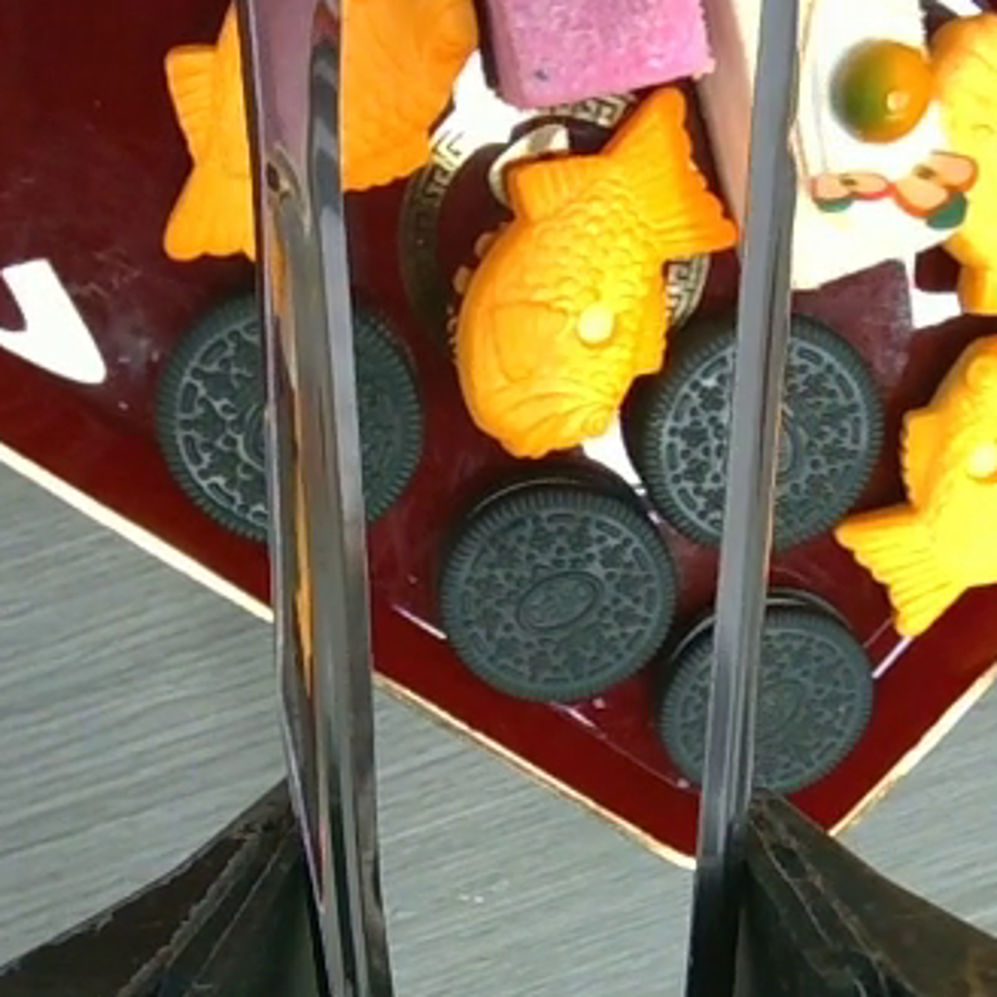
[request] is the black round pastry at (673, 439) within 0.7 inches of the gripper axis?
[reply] No
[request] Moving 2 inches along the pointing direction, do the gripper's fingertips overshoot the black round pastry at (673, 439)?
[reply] No
